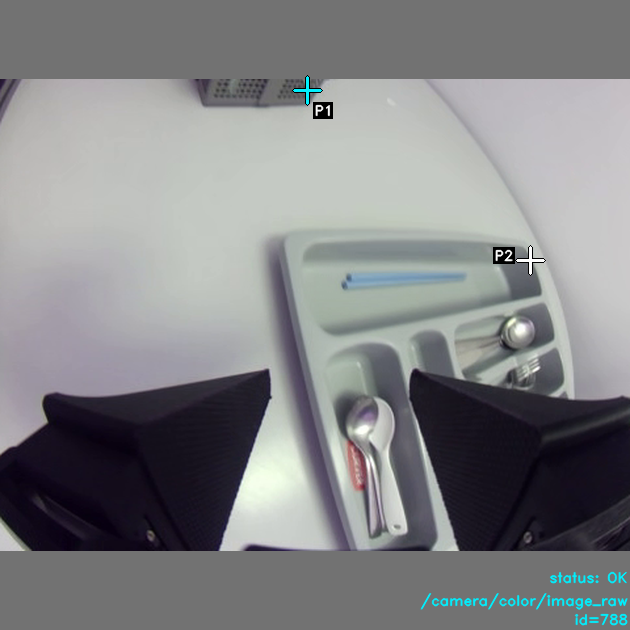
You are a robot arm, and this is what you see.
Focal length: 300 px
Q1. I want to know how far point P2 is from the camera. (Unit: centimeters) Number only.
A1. 33.1

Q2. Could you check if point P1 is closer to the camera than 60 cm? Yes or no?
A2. Yes.

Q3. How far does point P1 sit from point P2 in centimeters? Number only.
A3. 37.6

